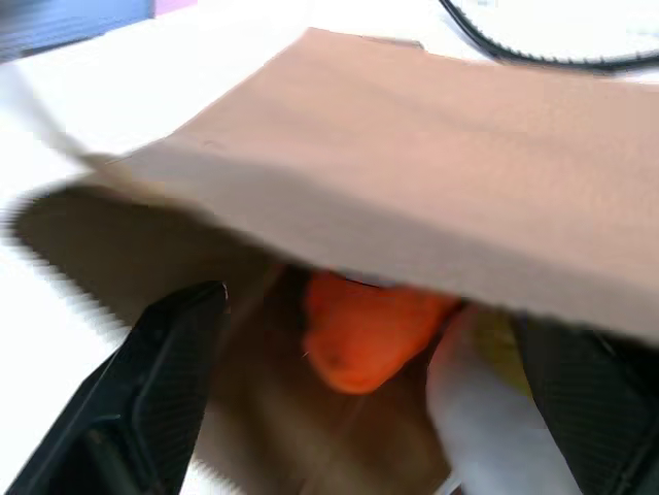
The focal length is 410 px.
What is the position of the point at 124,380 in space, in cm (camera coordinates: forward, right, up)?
(6.0, -3.0, -2.0)

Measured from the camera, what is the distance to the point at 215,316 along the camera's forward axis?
84 millimetres

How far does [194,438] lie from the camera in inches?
3.00

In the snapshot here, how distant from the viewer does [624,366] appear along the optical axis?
2.41 inches

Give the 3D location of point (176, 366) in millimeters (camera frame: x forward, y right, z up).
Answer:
(68, -25, -20)

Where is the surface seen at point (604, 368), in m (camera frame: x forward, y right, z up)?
(0.064, 0.045, -0.019)

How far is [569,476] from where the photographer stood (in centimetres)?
8.0

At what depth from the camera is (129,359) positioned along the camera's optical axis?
63mm

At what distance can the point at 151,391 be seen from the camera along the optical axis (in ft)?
0.199

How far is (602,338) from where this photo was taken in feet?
0.219

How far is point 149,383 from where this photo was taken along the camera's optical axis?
0.199ft

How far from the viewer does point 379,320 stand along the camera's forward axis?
4.75 inches
